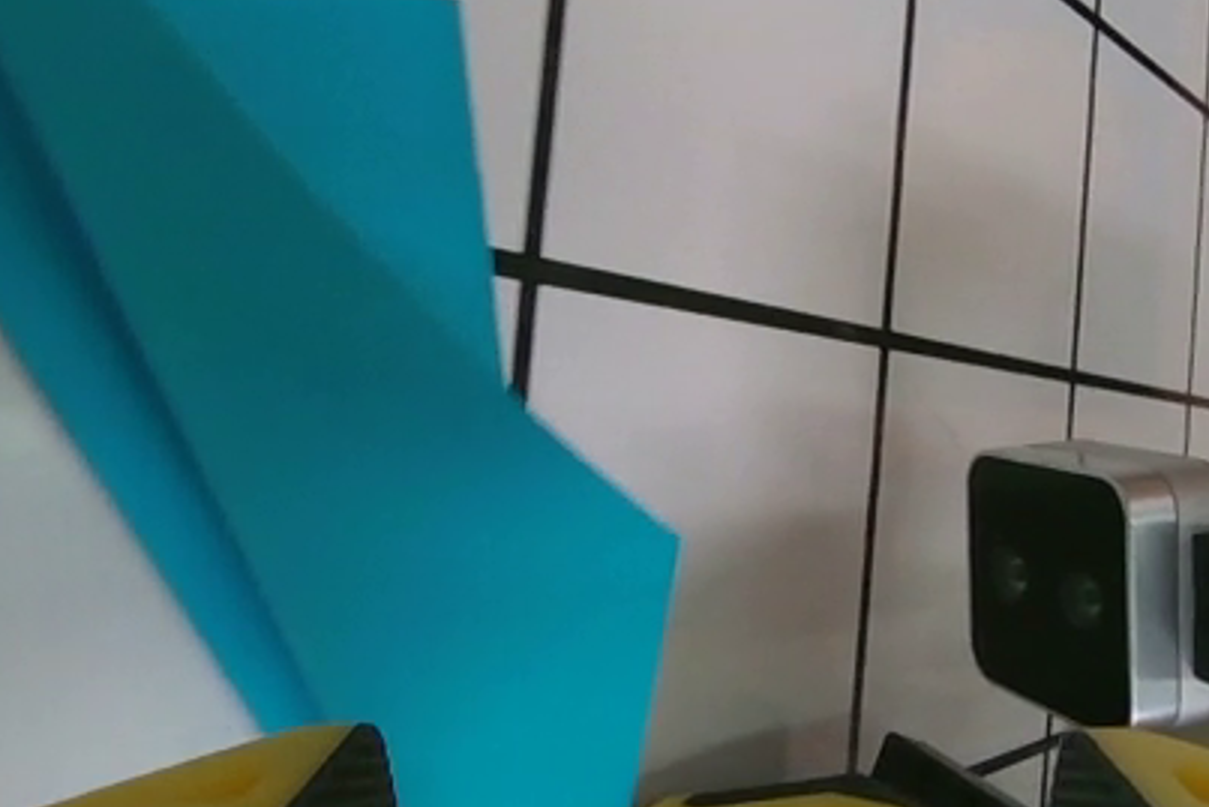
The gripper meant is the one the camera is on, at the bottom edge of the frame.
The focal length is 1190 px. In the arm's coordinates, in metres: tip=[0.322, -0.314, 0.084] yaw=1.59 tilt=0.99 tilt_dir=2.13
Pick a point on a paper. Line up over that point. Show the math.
Paper: at (202, 193)
Going straight down, the gripper lands at: (229, 635)
Offset right in the picture ≈ -0.007 m
Offset up in the picture ≈ 0.050 m
Picture right, in the arm's axes = (cos(yaw), sin(yaw)) = (cos(1.59), sin(1.59)) = (-0.019, 1.000)
Picture up, in the arm's axes = (-sin(yaw), cos(yaw)) = (-1.000, -0.019)
Move = offset right * picture right + offset up * picture up = -0.007 * (-0.019, 1.000) + 0.050 * (-1.000, -0.019) = (-0.050, -0.008) m
Target = tip + move = (0.322, -0.314) + (-0.050, -0.008) = (0.272, -0.322) m
Distance to move = sqrt((-0.050)^2 + (-0.008)^2) = 0.051 m
Lined up to begin with (within 0.02 m)? 0.051 >= 0.02, so no
